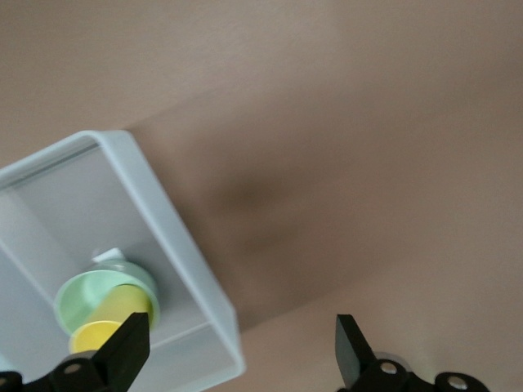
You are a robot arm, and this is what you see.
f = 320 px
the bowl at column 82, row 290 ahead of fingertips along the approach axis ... 24 cm
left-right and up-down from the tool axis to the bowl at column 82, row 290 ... 23 cm left and 8 cm down
